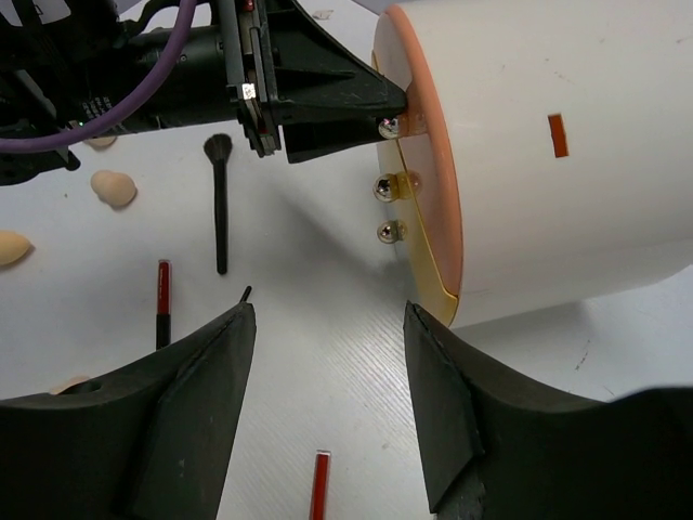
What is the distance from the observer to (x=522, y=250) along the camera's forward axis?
0.235 m

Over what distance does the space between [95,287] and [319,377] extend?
0.917ft

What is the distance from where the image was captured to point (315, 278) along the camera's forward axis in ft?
1.499

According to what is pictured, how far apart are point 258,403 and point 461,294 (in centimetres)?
24.9

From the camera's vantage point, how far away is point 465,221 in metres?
0.221

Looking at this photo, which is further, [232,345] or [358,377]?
[358,377]

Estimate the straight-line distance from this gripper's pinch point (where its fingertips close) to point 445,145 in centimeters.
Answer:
11.6

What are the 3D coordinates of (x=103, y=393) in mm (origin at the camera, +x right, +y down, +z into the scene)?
(-42, 22, 72)

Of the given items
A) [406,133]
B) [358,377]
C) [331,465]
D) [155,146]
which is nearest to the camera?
[406,133]

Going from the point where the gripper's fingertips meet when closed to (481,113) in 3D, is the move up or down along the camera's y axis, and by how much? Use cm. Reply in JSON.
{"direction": "up", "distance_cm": 9.5}

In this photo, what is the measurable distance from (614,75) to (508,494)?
237mm

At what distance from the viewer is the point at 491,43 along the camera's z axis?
22.9 cm

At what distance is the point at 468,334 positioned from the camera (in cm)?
41.7

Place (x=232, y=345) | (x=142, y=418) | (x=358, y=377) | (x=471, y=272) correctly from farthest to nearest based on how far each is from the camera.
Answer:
1. (x=358, y=377)
2. (x=471, y=272)
3. (x=232, y=345)
4. (x=142, y=418)

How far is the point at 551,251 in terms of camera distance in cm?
24.0

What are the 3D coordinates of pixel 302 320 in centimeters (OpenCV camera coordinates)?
(-4.6, 5.5, 44.0)

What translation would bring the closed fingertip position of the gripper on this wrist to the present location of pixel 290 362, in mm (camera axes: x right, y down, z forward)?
(-50, 79, 273)

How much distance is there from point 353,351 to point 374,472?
11.1cm

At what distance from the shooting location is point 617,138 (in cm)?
21.8

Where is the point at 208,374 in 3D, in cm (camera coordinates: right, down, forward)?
(-3.3, 2.6, 10.1)

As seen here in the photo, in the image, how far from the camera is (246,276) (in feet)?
1.527

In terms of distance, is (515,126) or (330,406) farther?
(330,406)

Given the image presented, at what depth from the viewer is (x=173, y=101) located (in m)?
0.250

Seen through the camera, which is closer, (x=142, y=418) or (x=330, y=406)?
(x=142, y=418)

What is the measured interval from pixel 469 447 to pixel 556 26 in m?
0.247

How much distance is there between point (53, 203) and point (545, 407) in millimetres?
628

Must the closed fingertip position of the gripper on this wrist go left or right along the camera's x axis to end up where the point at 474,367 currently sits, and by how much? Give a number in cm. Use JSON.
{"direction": "right", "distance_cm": 3.3}
